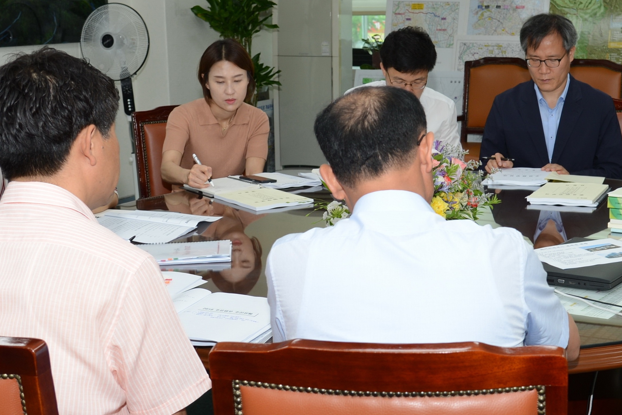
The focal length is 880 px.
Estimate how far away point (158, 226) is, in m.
2.564
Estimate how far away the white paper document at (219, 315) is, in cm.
175.7
